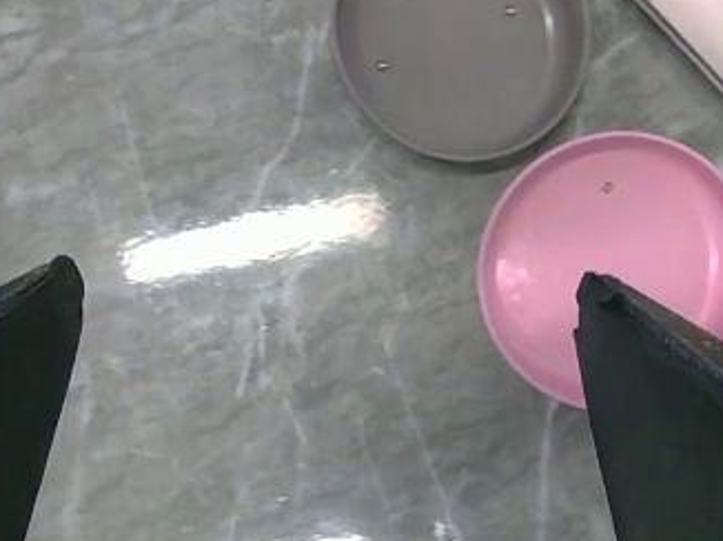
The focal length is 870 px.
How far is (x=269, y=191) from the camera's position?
38.0 cm

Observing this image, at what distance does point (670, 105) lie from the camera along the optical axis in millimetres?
377

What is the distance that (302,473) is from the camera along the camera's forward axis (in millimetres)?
377

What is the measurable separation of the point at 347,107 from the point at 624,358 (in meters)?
0.273

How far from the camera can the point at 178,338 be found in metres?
0.380

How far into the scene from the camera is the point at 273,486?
0.377 metres

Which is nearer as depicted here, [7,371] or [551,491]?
[7,371]

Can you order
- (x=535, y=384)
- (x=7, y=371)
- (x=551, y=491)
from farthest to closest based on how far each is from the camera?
1. (x=551, y=491)
2. (x=535, y=384)
3. (x=7, y=371)

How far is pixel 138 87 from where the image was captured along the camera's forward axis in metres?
0.383

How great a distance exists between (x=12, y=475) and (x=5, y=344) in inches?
0.75

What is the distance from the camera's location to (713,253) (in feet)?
1.182

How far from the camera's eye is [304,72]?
15.00 inches

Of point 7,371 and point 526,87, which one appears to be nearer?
point 7,371

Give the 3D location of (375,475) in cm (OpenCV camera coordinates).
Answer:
(0.6, 8.6, 37.6)

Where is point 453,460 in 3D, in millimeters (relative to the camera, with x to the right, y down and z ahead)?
(39, 79, 375)

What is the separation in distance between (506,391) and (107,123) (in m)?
0.211

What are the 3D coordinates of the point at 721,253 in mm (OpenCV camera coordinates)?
(149, -7, 358)

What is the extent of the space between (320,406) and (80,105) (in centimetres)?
17.1

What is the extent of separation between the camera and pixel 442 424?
14.79 inches

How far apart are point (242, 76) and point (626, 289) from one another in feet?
0.920

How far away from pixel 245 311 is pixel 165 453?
0.226 ft

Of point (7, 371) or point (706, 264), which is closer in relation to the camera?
point (7, 371)

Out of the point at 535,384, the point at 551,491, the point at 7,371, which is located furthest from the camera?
the point at 551,491
